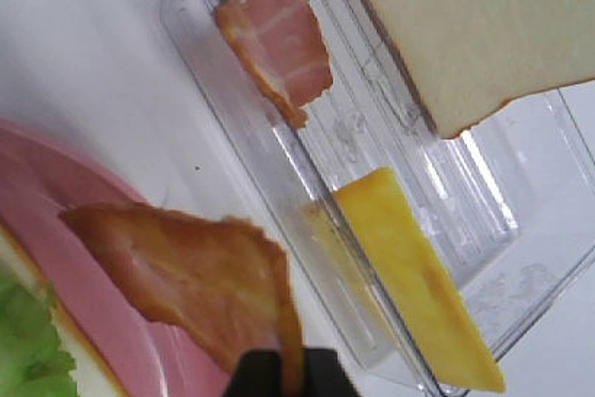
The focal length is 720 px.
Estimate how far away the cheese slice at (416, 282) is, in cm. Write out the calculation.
Physical size ≈ 7.9 cm
Endpoints: (360, 179), (475, 388)
Size in pixels = sqrt((475 - 360)^2 + (388 - 179)^2) = 239 px
Depth = focal length * physical size / size in pixels = 720 * 7.9 / 239 = 23.8 cm
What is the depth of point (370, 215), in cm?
23.7
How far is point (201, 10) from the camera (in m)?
0.278
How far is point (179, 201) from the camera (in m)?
0.272
